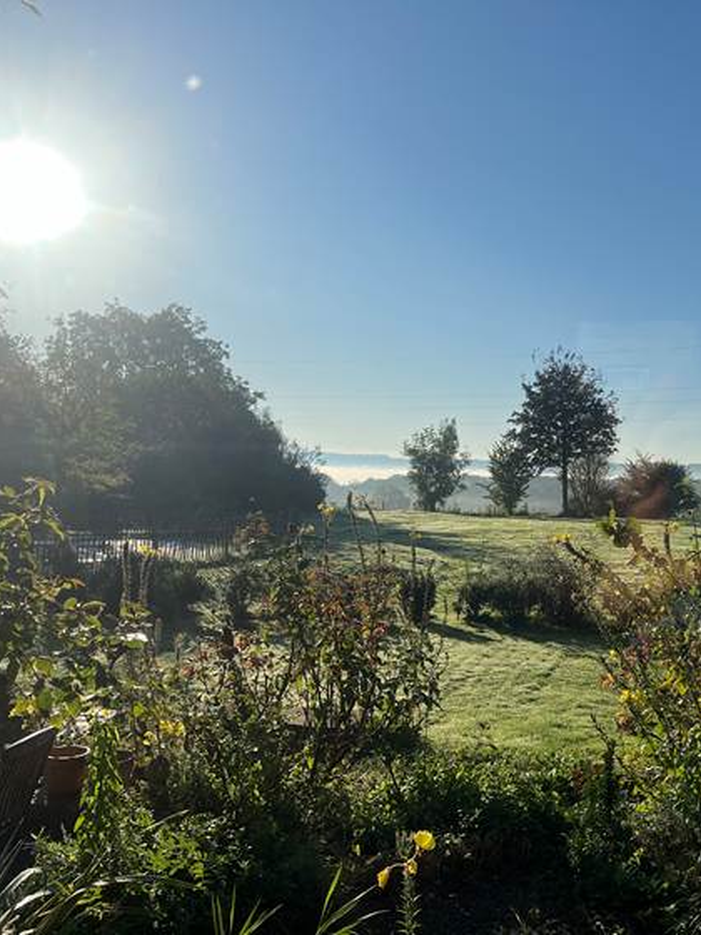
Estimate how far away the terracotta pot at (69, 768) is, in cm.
452.3
